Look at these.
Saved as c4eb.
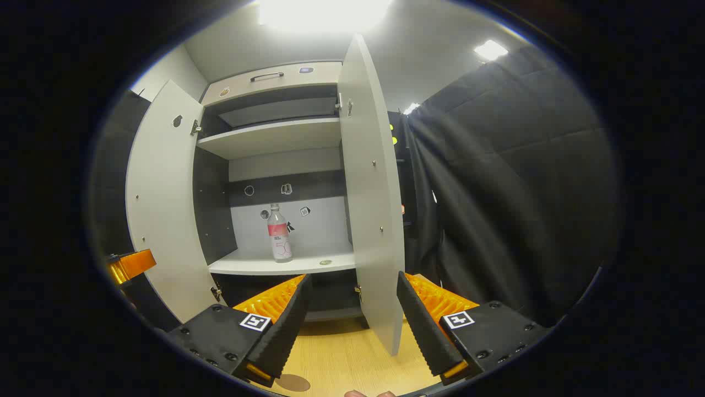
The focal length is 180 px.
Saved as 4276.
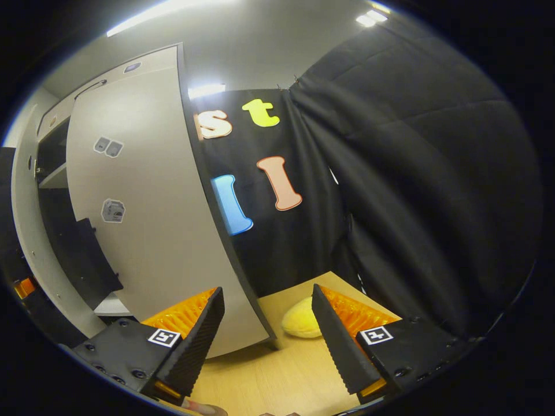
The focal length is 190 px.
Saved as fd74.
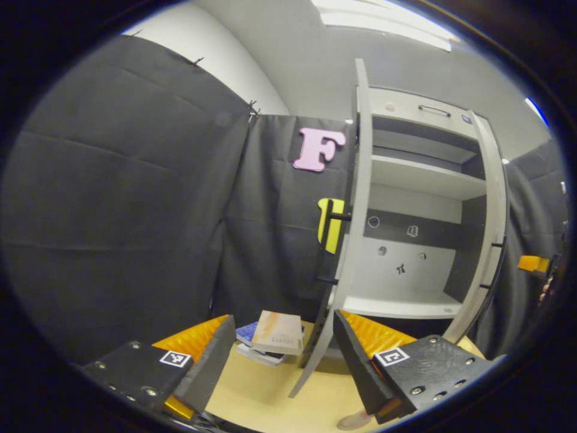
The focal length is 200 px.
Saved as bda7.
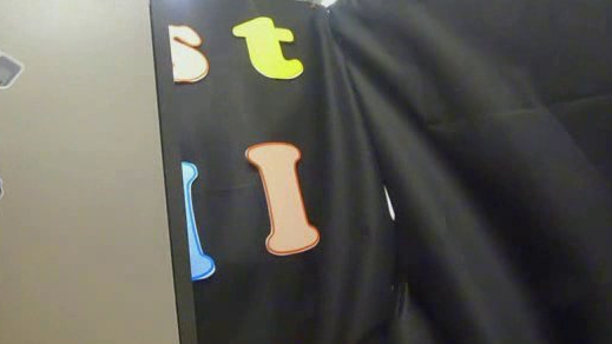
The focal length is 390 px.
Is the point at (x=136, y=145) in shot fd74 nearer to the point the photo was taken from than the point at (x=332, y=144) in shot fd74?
yes
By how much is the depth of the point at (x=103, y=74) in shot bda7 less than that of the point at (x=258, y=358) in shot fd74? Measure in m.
0.244 m
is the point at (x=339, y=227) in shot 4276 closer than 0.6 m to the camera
no
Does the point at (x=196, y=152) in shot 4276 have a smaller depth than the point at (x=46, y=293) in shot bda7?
no
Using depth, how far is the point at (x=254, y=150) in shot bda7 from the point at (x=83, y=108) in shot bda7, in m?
0.653 m
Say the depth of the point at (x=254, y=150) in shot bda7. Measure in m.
0.913 m
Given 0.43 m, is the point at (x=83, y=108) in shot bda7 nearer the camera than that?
yes
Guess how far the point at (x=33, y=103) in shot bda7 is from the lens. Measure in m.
0.241 m
